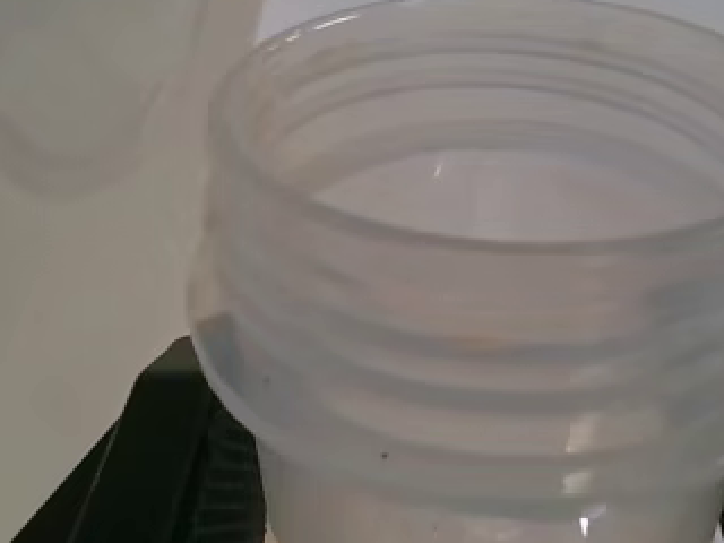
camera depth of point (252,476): 7cm
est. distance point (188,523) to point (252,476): 1cm
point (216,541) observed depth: 7cm
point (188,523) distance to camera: 6cm
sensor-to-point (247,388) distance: 7cm
